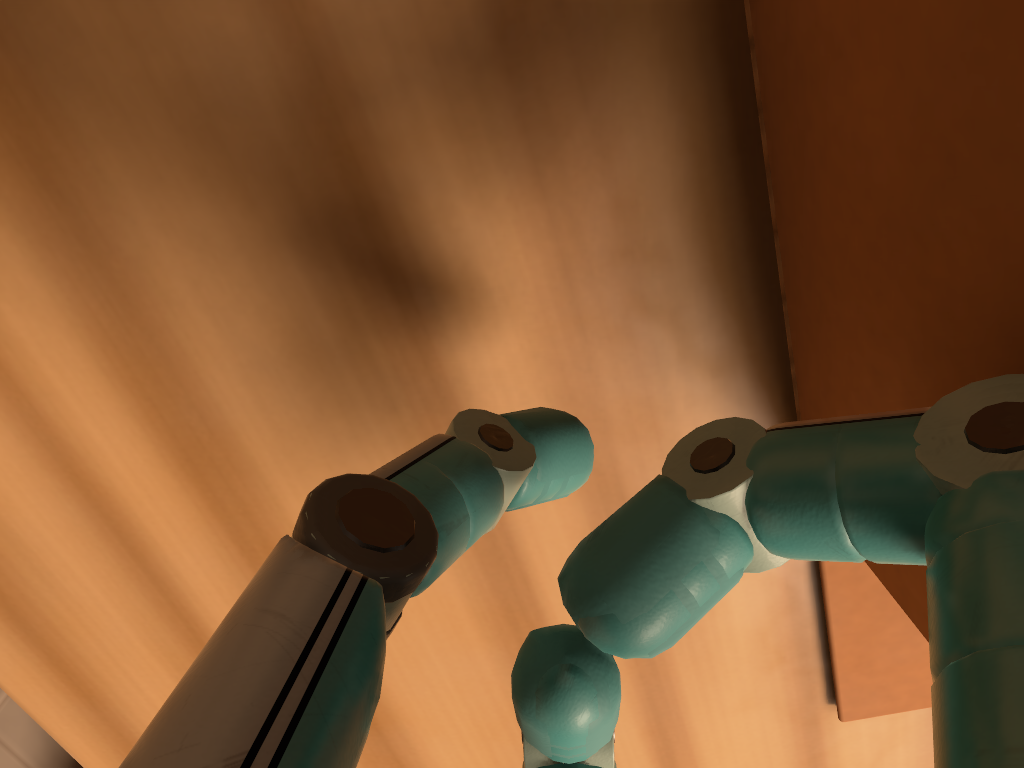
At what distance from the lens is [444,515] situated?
9.2 centimetres

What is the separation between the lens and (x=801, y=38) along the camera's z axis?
108mm

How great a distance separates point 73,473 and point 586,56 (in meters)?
0.172

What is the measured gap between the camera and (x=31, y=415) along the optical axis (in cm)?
17.3

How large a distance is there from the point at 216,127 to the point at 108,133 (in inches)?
0.92

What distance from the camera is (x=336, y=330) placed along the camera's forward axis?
16.0 centimetres

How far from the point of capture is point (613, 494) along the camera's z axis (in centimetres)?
18.3

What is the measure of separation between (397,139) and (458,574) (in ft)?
0.410

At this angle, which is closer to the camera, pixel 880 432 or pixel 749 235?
pixel 880 432

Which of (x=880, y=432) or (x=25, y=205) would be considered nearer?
(x=880, y=432)

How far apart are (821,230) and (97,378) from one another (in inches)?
6.77

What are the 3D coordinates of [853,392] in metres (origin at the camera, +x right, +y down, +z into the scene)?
(0.068, 0.002, 0.130)

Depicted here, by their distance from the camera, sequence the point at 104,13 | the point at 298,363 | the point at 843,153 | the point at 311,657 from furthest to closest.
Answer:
the point at 298,363 → the point at 104,13 → the point at 843,153 → the point at 311,657

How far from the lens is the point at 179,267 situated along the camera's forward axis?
153 millimetres

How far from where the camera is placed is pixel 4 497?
186 mm

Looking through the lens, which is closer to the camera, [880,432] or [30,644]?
[880,432]

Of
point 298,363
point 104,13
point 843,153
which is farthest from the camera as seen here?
point 298,363

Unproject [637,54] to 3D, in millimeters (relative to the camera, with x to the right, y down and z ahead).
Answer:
(25, -66, 130)

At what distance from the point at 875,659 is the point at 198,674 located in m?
0.211

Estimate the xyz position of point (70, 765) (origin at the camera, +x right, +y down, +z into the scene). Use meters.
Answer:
(-0.766, 0.662, 1.136)

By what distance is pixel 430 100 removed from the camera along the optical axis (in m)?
0.135

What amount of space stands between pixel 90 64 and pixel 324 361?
77 mm

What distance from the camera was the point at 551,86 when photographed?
0.133m
